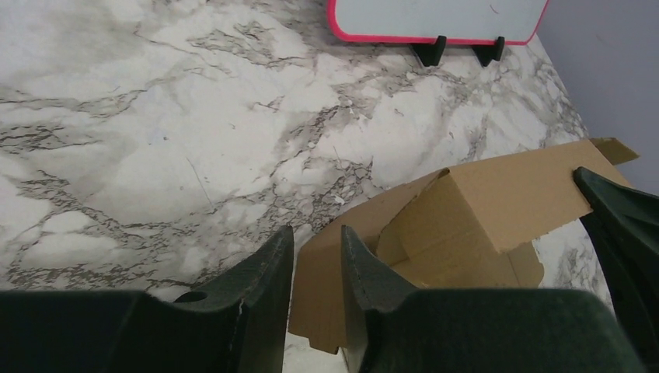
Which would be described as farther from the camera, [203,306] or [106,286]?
[106,286]

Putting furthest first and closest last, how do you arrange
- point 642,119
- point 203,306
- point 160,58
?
point 642,119
point 160,58
point 203,306

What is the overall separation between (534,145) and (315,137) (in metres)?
0.382

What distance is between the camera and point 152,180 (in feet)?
0.612

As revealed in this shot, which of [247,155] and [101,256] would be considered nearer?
[101,256]

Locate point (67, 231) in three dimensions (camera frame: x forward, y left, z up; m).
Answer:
(0.158, 0.126, -0.019)

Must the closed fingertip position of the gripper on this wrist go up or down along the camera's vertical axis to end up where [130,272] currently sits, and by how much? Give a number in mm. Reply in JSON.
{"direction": "down", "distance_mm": 22}

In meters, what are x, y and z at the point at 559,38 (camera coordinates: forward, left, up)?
(0.671, -0.456, 0.306)

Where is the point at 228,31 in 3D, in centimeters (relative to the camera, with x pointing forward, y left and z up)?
(24.8, 7.7, 11.8)

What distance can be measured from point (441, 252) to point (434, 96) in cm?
25.2

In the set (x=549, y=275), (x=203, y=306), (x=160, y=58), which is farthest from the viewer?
(x=549, y=275)

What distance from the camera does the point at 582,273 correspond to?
0.444 metres

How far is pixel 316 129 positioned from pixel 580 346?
24.5 centimetres

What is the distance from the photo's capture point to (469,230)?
6.44 inches

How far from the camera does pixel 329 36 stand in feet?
1.015

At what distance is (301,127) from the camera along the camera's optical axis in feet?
0.846

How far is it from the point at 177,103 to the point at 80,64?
5.2cm

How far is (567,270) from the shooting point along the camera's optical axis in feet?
1.393

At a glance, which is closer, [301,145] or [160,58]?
[160,58]

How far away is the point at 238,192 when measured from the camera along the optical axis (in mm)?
213

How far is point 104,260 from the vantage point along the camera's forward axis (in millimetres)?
163

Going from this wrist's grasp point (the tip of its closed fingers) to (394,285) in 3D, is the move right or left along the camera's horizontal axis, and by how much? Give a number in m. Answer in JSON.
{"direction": "right", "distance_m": 0.022}

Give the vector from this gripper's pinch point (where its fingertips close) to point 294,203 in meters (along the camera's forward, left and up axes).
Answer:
(0.084, 0.019, 0.010)

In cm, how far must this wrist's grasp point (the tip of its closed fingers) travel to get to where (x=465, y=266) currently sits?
7.7

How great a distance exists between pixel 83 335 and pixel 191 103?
0.677 feet

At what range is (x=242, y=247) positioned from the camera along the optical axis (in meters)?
0.203

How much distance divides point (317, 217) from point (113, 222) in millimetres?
123
